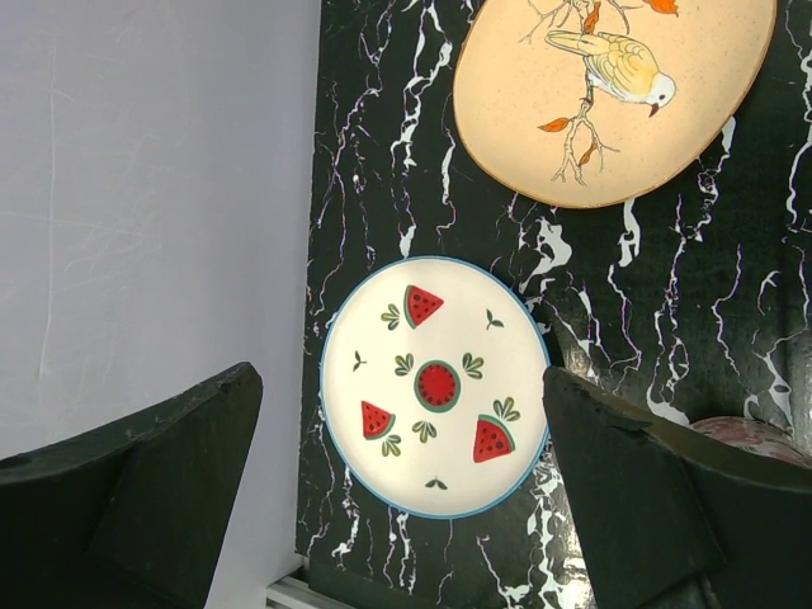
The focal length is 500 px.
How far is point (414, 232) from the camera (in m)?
0.425
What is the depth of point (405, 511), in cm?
39.4
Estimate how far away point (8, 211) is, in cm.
29.5
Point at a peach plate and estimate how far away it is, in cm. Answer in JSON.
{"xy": [609, 89], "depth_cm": 34.2}
